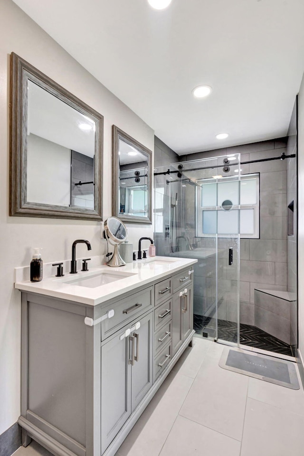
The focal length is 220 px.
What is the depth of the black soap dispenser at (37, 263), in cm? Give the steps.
Edge pixels: (36, 248), (36, 282)
Actual span ≈ 19.5 cm
Span in the image = 282 − 248 = 34 px
Depth = focal length × actual span ÷ span in the image = 220 × 19.5 ÷ 34 = 126.2 cm
